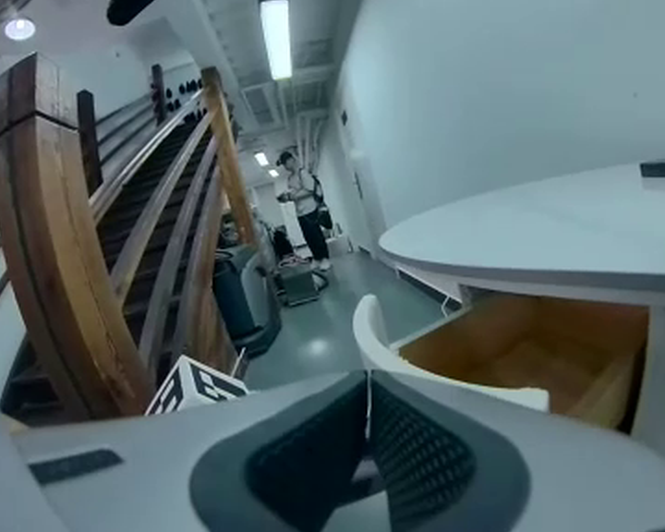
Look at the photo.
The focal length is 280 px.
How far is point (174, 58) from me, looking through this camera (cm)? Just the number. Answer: 459.6
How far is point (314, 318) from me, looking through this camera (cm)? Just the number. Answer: 229.8
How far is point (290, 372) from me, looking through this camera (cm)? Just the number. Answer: 160.9
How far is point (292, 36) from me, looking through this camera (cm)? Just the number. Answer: 224.0
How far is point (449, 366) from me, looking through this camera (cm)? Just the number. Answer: 36.3
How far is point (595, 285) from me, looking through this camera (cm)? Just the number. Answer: 10.4
